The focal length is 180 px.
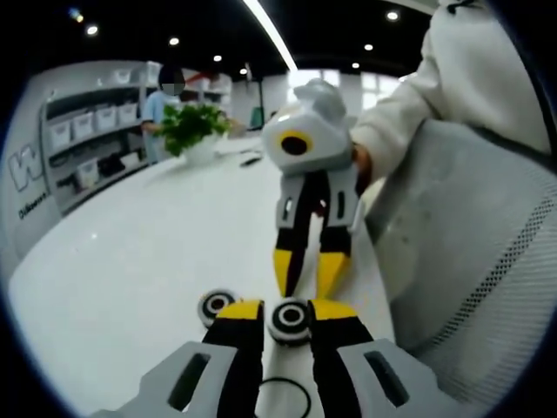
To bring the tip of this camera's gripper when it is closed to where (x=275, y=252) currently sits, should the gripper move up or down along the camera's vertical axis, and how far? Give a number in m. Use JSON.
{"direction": "up", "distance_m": 0.021}

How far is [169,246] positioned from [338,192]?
252 mm

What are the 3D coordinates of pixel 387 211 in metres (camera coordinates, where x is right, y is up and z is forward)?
(0.164, 0.004, 0.257)

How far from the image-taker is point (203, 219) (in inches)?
12.45

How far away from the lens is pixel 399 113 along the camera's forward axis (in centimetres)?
20.5

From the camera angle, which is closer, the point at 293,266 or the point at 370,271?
the point at 293,266

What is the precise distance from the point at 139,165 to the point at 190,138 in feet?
6.353

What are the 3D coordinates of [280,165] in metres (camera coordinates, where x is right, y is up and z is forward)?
(-0.002, 0.048, 0.181)

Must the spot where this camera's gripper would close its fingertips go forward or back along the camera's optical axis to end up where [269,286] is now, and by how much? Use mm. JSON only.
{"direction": "forward", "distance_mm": 66}

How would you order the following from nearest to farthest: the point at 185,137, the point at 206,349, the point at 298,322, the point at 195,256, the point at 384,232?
1. the point at 206,349
2. the point at 298,322
3. the point at 195,256
4. the point at 384,232
5. the point at 185,137

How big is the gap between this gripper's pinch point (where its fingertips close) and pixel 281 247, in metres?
0.064

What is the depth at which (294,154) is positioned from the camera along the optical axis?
159mm

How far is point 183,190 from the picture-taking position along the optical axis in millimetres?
475

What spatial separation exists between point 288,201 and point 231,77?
5.452m

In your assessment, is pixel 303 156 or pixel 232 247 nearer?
pixel 303 156

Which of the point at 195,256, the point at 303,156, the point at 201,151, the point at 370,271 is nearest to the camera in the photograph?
the point at 303,156

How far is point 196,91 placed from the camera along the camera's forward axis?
267.9cm

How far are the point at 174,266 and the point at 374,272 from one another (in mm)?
249

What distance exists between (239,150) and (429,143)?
0.975m

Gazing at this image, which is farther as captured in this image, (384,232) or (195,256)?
(384,232)

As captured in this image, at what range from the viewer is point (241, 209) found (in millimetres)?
342

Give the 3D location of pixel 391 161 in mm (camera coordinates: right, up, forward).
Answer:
(149, 72, 216)

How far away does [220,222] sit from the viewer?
0.995ft

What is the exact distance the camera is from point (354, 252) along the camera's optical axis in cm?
22.1

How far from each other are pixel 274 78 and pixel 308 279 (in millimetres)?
5393

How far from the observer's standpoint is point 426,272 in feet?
0.492

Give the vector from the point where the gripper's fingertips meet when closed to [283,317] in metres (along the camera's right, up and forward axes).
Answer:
(-0.003, -0.023, 0.014)
